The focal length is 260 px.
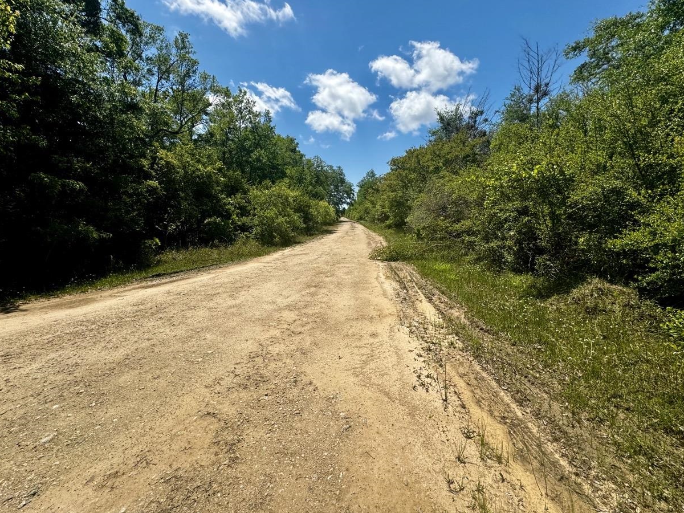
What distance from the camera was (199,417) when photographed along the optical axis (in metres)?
3.17

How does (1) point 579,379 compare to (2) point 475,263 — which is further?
(2) point 475,263

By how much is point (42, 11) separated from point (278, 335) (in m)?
12.1

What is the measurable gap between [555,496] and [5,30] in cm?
1299

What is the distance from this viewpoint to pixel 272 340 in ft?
16.2

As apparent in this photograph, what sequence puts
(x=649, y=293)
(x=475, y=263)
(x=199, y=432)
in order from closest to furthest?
1. (x=199, y=432)
2. (x=649, y=293)
3. (x=475, y=263)

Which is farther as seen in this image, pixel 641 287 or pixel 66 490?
pixel 641 287

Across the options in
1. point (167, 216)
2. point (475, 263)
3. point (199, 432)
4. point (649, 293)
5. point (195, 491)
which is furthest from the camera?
point (167, 216)

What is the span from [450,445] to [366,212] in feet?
152

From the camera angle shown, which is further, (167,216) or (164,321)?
(167,216)

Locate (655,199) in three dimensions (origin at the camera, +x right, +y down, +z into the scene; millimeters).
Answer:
(6195, -1140, 4913)

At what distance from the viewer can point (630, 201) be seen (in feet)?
17.2

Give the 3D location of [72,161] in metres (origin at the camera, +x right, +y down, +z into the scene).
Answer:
(-8.68, -3.09, 8.61)

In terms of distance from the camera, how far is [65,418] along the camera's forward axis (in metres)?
3.16

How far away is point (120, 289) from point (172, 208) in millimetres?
7680

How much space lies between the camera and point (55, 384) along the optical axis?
12.2ft

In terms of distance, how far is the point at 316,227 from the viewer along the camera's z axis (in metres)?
31.2

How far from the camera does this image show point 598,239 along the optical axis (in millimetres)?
5621

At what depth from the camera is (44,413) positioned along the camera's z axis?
3.23 metres

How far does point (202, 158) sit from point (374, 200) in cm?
2871

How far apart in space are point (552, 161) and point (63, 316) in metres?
11.9

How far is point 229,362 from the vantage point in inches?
166

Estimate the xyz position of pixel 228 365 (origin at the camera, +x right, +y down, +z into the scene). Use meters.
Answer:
(-1.77, 1.71, 4.16)
